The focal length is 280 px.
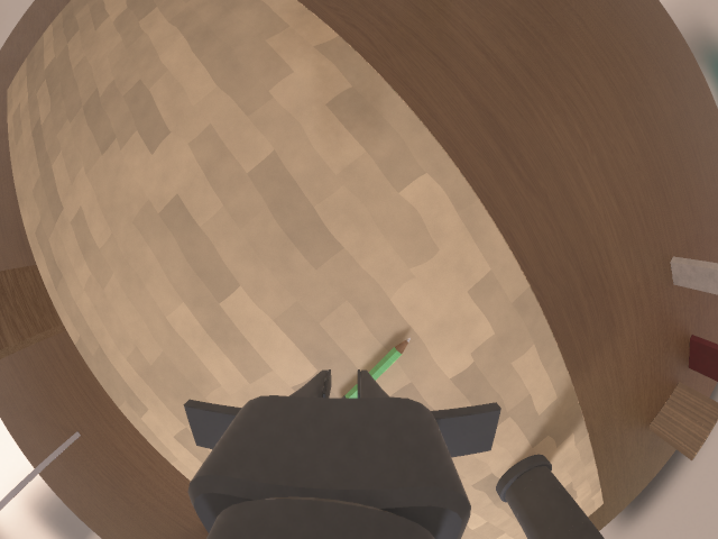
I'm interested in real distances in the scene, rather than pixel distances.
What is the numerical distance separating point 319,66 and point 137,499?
2.422 metres

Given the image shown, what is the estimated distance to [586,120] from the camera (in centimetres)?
84.6

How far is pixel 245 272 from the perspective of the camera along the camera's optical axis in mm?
237

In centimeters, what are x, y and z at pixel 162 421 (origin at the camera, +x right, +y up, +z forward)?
(-24.5, -18.9, 25.5)

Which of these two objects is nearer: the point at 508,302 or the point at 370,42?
the point at 508,302

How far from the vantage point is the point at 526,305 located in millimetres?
253

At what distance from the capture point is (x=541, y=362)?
0.264 metres

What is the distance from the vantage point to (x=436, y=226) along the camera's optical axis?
23.9 centimetres

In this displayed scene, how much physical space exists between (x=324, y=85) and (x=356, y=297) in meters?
0.195

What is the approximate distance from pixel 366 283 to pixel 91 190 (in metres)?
0.338

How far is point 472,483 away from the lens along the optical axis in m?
0.286

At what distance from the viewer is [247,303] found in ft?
0.789

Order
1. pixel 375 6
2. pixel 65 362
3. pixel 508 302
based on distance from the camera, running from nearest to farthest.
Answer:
pixel 508 302 < pixel 375 6 < pixel 65 362

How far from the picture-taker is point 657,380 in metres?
1.085

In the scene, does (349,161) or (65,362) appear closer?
(349,161)

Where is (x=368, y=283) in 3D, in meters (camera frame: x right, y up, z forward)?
(0.008, -0.012, 0.243)

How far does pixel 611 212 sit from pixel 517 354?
122.8 centimetres
